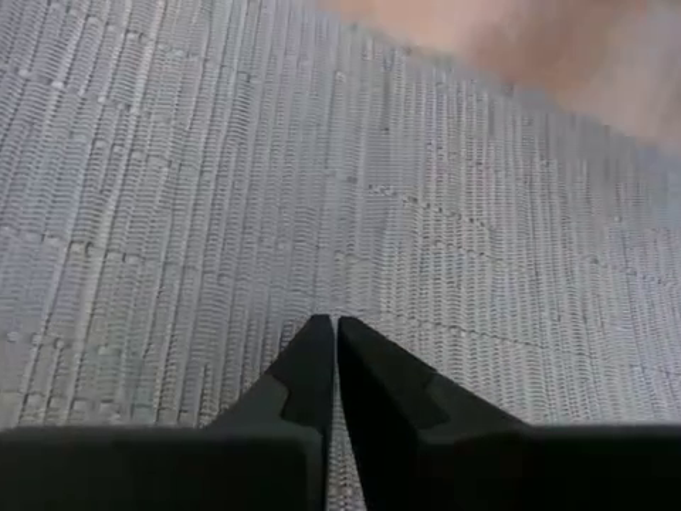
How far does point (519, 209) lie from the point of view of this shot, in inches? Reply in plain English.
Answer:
From the lens, point (519, 209) is about 6.3 inches away.
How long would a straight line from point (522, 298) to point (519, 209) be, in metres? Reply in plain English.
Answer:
Point (522, 298) and point (519, 209) sit about 0.031 metres from each other.
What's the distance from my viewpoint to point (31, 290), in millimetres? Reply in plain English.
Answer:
Point (31, 290) appears at a camera distance of 93 millimetres.
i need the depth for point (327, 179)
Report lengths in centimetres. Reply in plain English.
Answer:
Point (327, 179) appears at a camera distance of 13.2 centimetres.
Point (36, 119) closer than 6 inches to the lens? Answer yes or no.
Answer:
yes
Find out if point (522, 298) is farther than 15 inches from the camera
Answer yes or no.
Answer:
no
